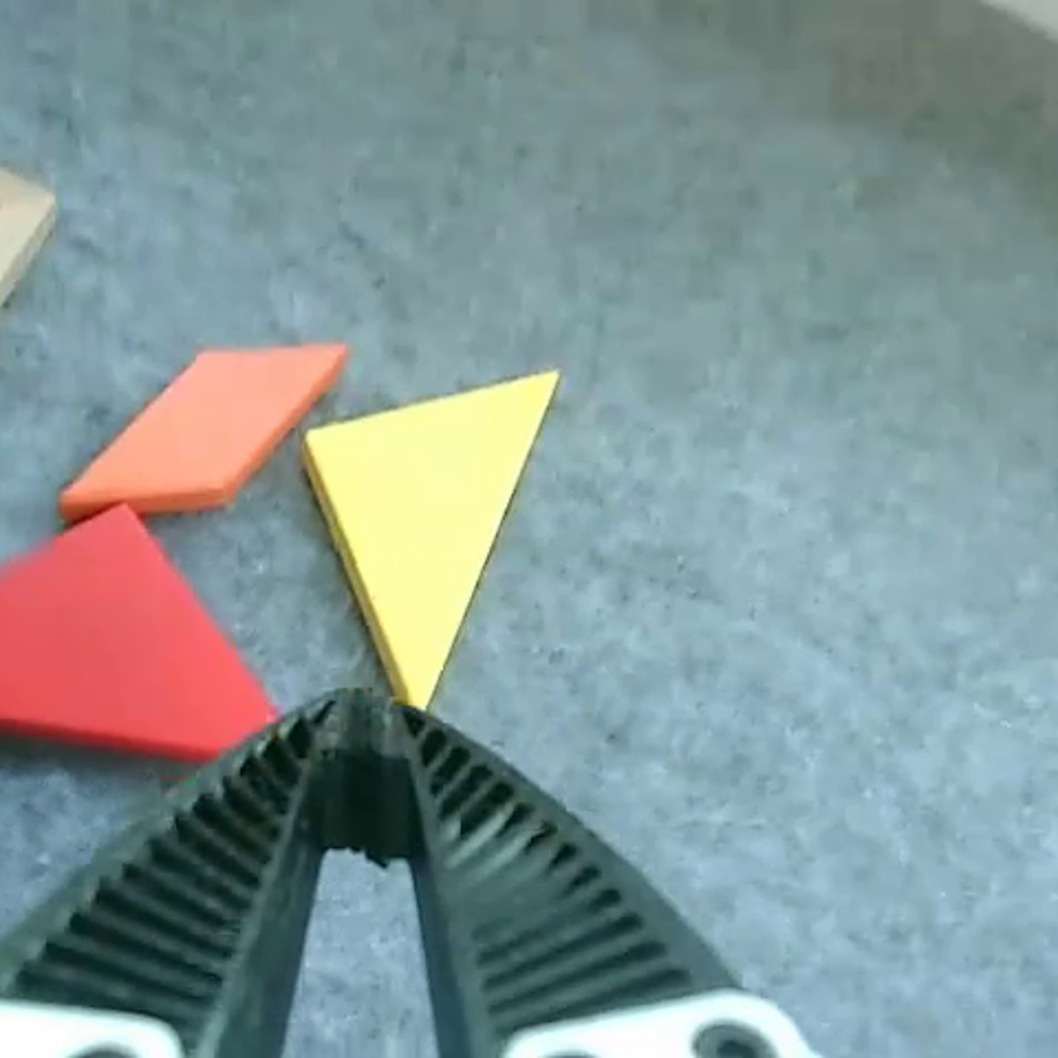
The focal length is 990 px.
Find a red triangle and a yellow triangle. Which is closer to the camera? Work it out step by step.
Red triangle: at (82, 640), depth ~ 19.1 cm
Yellow triangle: at (415, 483), depth ~ 22.5 cm
Compare the depths: 19.1 < 22.5
Answer: red triangle
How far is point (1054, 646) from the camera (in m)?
0.269
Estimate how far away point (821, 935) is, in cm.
21.8
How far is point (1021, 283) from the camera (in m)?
0.327
